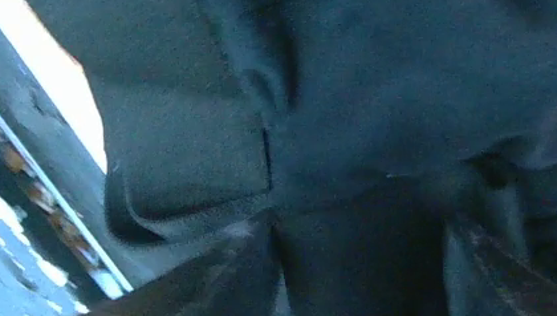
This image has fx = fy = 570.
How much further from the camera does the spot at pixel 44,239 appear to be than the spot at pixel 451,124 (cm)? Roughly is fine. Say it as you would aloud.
Nine centimetres
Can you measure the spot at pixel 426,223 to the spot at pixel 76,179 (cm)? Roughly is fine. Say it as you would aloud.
Eleven centimetres
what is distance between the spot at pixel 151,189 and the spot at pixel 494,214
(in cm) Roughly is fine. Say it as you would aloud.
Seven centimetres
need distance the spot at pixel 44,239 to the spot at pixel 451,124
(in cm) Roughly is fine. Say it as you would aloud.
Fourteen centimetres
